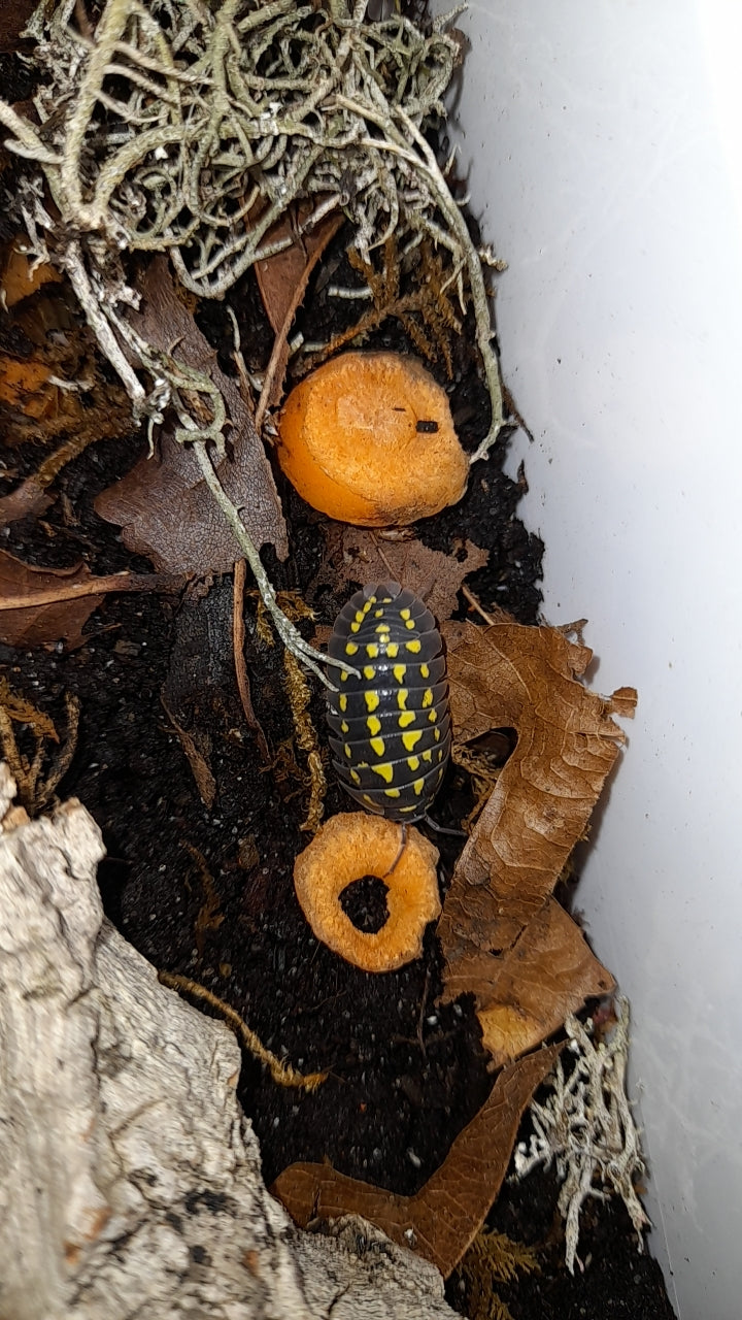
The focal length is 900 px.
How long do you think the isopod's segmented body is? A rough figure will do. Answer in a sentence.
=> The estimated length of the isopod's segmented body is 0.02 meters.
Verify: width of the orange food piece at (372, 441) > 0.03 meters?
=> no
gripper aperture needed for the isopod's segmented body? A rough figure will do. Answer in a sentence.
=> Width-wise, the isopod's segmented body comes in at 0.01 meters.
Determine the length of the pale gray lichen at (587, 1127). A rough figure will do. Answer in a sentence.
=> Taking its longest dimension, the pale gray lichen at (587, 1127) measures about 0.02 meters.
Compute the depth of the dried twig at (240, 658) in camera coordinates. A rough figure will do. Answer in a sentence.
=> The dried twig at (240, 658) has a depth from the camera of 0.08 meters.
